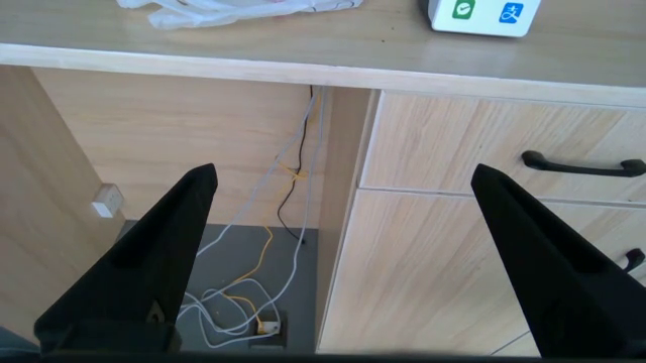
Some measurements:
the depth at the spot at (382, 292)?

Around 24.0 in.

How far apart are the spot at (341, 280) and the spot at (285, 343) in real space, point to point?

Around 22.7 in.

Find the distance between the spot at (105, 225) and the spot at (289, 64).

Around 45.6 in.

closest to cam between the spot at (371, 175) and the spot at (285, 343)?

The spot at (371, 175).

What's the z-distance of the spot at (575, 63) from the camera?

Around 11.6 in.

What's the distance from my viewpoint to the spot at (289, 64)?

Around 11.0 in.

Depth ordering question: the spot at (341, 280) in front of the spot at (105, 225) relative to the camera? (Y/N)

Y.

